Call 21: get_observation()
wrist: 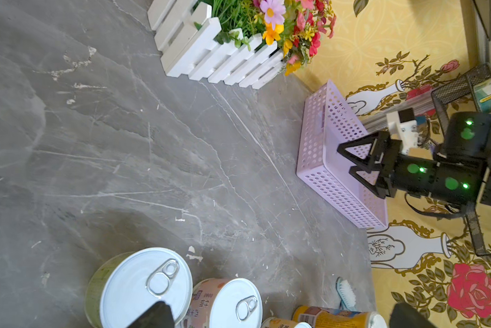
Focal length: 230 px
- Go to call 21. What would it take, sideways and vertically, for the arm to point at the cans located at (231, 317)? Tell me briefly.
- Approximately 0.051 metres to the left and 0.154 metres down.
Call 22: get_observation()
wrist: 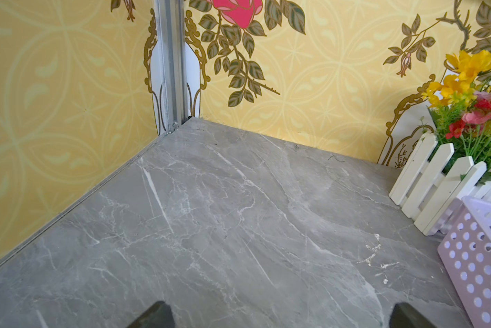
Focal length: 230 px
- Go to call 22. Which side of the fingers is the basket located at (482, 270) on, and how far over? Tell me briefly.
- Probably 0.210 metres to the right.
